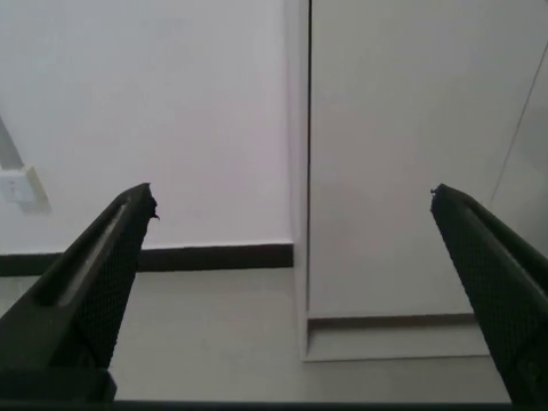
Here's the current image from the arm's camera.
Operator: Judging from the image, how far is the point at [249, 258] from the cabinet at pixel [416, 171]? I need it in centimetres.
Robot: 39 centimeters
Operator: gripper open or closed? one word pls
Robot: Open
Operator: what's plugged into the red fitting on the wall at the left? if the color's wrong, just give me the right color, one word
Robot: White
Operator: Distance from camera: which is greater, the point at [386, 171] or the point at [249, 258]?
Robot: the point at [249, 258]
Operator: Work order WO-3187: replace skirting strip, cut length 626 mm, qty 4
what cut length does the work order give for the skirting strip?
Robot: The cut length is 626 mm.
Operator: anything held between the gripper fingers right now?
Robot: No, there's nothing between the fingers.
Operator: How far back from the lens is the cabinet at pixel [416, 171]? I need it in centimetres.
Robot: 37 centimeters
